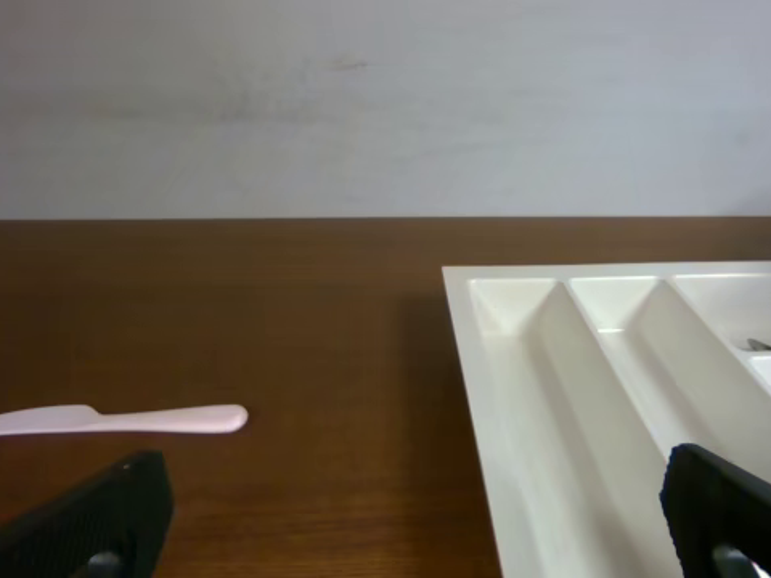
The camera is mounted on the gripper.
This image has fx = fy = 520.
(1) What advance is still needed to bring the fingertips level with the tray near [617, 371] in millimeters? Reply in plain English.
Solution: Close to 190 millimetres.
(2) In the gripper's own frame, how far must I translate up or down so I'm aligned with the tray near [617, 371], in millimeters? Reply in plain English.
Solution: Go 110 millimetres down.
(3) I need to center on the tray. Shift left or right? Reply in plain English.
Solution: Right, that's it.
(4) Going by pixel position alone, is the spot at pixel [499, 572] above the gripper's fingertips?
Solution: No.
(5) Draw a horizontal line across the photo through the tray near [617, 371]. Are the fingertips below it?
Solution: Yes.
